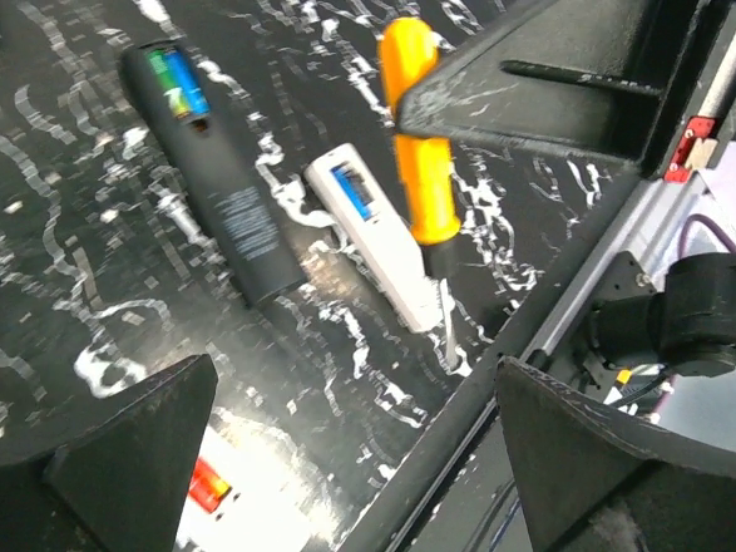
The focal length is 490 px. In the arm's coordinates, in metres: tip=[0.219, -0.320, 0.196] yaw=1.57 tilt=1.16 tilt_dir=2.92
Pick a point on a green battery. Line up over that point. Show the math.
Green battery: pixel (173, 93)
Where the gripper would land: (221, 397)
Offset right in the picture ≈ -0.050 m
Offset up in the picture ≈ 0.186 m
Picture right, in the arm's axes = (cos(yaw), sin(yaw)) = (cos(1.57), sin(1.57)) = (0.001, 1.000)
Picture up, in the arm's axes = (-sin(yaw), cos(yaw)) = (-1.000, 0.001)
Move = offset right × picture right + offset up × picture up = -0.050 × (0.001, 1.000) + 0.186 × (-1.000, 0.001) = (-0.186, -0.050) m
Target = tip + move = (0.219, -0.320) + (-0.186, -0.050) = (0.033, -0.370) m
Length of the move = √((-0.186)² + (-0.050)²) = 0.193 m
Lined up to begin with (within 0.02 m)? 0.193 ≥ 0.02, so no
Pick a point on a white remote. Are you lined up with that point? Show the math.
White remote: pixel (340, 178)
Where the gripper would land: (221, 397)
Offset right in the picture ≈ 0.067 m
Offset up in the picture ≈ 0.156 m
Picture right, in the arm's axes = (cos(yaw), sin(yaw)) = (cos(1.57), sin(1.57)) = (0.001, 1.000)
Picture up, in the arm's axes = (-sin(yaw), cos(yaw)) = (-1.000, 0.001)
Move = offset right × picture right + offset up × picture up = 0.067 × (0.001, 1.000) + 0.156 × (-1.000, 0.001) = (-0.156, 0.067) m
Target = tip + move = (0.219, -0.320) + (-0.156, 0.067) = (0.063, -0.253) m
Length of the move = √((-0.156)² + 0.067²) = 0.170 m
Lined up (within 0.02 m)? 0.170 ≥ 0.02, so no
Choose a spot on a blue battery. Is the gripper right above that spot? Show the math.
Blue battery: pixel (176, 63)
Where the gripper would land: (221, 397)
Offset right in the picture ≈ -0.051 m
Offset up in the picture ≈ 0.207 m
Picture right, in the arm's axes = (cos(yaw), sin(yaw)) = (cos(1.57), sin(1.57)) = (0.001, 1.000)
Picture up, in the arm's axes = (-sin(yaw), cos(yaw)) = (-1.000, 0.001)
Move = offset right × picture right + offset up × picture up = -0.051 × (0.001, 1.000) + 0.207 × (-1.000, 0.001) = (-0.207, -0.051) m
Target = tip + move = (0.219, -0.320) + (-0.207, -0.051) = (0.012, -0.371) m
Length of the move = √((-0.207)² + (-0.051)²) = 0.213 m
Lined up (within 0.02 m)? 0.213 ≥ 0.02, so no
